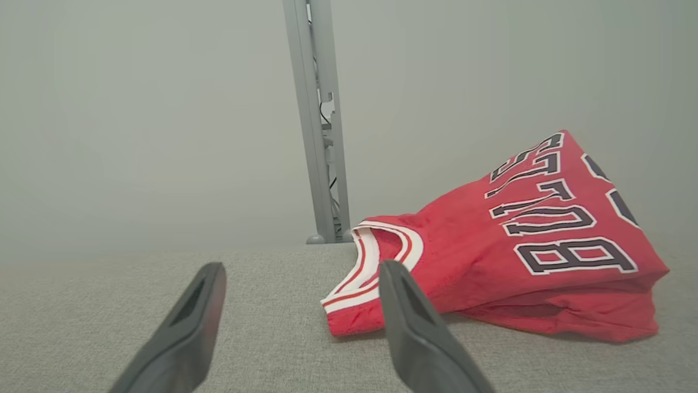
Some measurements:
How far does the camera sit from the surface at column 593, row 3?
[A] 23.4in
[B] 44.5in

[A]

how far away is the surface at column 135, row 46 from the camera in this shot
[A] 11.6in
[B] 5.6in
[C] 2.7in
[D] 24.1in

[D]

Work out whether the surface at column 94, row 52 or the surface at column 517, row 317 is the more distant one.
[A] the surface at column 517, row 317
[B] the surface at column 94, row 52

[B]

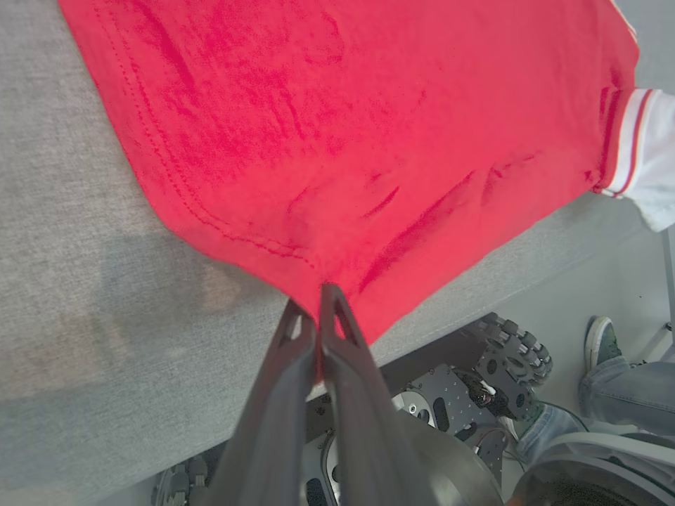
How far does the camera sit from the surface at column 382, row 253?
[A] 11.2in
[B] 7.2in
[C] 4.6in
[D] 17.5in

[B]

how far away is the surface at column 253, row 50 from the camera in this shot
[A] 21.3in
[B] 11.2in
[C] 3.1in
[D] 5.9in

[D]

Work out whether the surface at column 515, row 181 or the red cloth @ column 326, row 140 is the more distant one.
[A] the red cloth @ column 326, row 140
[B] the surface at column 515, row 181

[B]

